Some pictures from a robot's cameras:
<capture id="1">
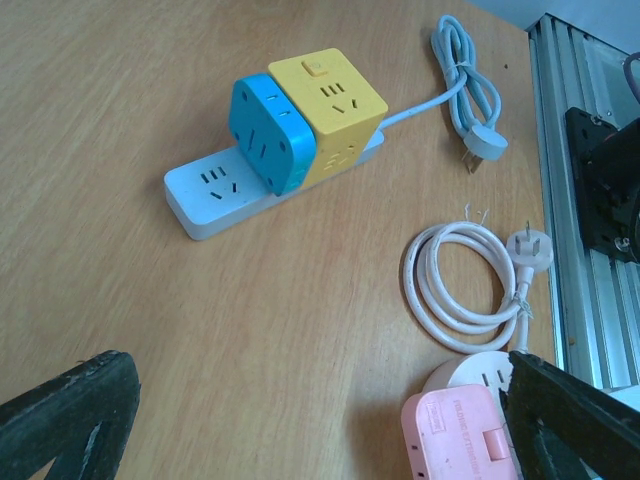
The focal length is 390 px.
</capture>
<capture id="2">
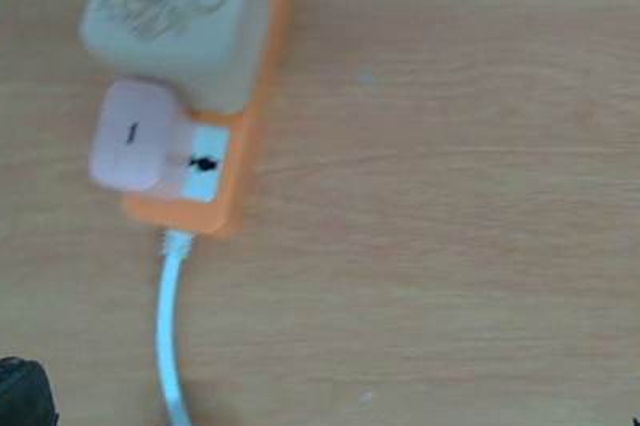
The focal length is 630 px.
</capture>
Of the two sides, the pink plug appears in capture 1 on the right.
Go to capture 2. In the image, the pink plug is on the left.
